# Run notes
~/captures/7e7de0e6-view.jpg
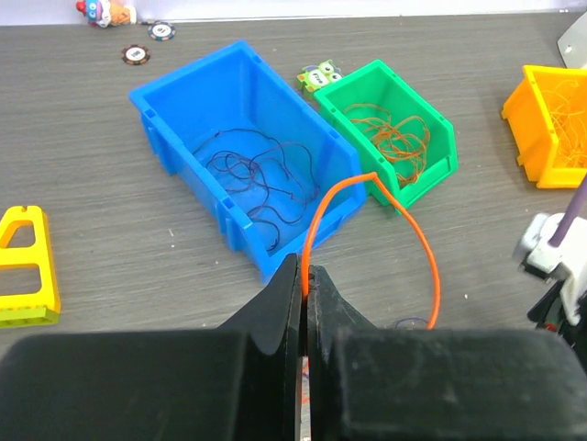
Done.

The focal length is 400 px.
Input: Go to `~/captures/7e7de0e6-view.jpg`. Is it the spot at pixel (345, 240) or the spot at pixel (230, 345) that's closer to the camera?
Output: the spot at pixel (230, 345)
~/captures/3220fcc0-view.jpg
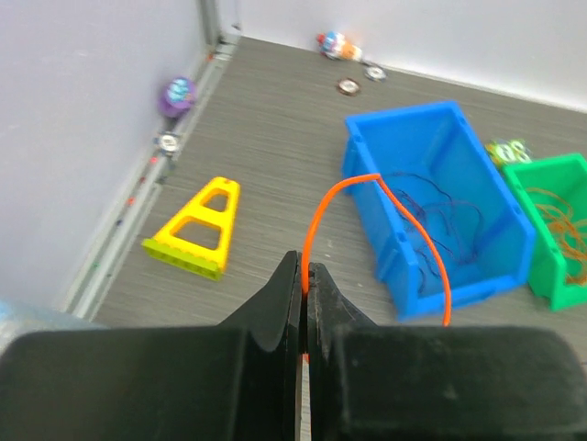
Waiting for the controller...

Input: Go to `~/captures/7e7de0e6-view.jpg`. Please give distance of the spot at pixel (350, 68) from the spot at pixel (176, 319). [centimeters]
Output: 45.9 centimetres
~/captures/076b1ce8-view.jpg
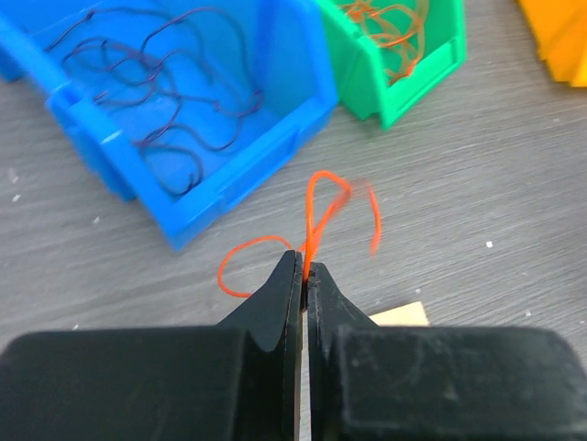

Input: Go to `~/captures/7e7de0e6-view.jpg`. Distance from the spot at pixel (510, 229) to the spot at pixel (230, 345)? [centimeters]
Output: 58.0 centimetres
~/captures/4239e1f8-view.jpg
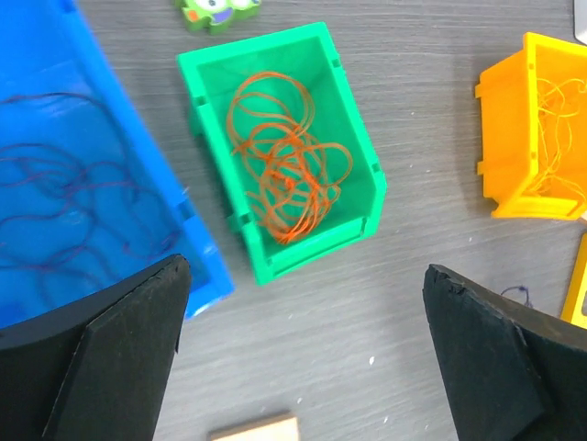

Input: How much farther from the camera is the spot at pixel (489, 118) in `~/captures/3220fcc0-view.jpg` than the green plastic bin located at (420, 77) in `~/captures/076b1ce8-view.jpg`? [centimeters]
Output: 32.1 centimetres
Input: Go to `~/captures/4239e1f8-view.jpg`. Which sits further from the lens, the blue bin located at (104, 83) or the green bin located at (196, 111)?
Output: the green bin
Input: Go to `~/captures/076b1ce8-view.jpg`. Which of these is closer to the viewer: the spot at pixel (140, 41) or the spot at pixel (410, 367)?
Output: the spot at pixel (410, 367)
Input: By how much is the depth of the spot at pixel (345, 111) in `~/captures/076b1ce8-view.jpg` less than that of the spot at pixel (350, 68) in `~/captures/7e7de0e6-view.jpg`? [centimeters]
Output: 28.2 centimetres
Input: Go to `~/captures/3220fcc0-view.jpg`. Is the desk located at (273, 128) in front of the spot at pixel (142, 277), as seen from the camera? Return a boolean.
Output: false
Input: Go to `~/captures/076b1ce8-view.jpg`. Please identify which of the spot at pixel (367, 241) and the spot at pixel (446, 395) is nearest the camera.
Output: the spot at pixel (446, 395)
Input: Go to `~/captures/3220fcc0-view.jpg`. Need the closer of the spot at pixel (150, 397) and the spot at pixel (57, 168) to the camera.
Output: the spot at pixel (150, 397)
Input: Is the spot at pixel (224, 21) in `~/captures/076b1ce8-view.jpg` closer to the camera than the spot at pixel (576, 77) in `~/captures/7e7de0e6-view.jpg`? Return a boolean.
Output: true
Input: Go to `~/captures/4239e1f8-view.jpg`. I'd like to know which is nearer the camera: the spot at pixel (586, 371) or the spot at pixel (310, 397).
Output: the spot at pixel (586, 371)
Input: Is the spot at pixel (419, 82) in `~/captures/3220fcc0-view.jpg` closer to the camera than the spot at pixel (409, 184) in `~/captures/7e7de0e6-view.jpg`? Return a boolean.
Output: false
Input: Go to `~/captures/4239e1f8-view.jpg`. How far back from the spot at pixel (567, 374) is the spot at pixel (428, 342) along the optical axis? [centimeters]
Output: 34.6 centimetres
